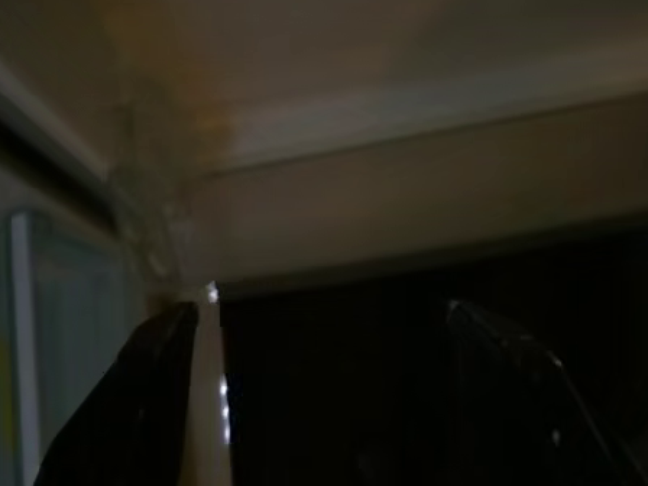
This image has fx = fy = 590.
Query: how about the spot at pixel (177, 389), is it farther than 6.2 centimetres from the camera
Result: yes
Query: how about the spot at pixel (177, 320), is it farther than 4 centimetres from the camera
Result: yes
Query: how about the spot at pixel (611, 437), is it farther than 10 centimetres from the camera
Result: no
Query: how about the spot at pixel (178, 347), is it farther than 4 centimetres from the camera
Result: yes
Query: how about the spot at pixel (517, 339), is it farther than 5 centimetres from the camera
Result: yes
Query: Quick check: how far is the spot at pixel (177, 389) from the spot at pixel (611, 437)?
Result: Roughly 6.1 centimetres.
